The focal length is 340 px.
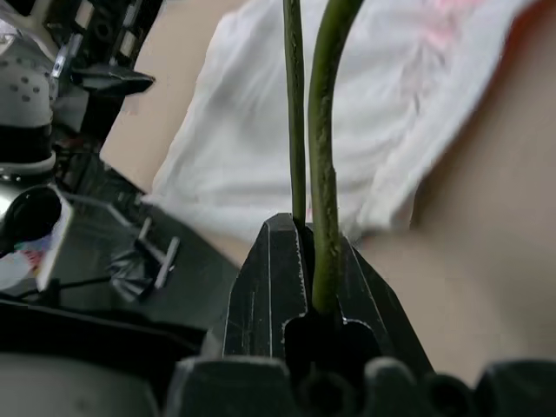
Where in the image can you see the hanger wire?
[324,130]

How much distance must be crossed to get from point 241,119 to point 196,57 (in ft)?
0.561

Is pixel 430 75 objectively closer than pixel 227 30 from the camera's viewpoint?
Yes

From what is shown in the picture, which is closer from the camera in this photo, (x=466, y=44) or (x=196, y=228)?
(x=466, y=44)

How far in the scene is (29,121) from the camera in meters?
0.289

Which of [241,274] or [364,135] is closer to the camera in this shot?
[241,274]

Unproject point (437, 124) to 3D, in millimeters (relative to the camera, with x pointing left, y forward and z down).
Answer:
(-84, 175, -42)

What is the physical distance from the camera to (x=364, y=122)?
0.709ft

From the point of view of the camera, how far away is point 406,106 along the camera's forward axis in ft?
0.651

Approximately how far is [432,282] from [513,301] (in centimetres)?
3.5

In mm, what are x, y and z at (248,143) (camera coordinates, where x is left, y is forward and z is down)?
(23, 306, -56)

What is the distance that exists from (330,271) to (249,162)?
24.1 cm

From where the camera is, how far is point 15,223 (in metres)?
0.325

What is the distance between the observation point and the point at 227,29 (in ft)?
1.293

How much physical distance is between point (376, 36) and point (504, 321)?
182 mm

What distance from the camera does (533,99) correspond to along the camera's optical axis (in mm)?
158

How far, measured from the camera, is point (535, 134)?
15.4cm

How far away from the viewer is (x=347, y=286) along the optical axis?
0.211 ft
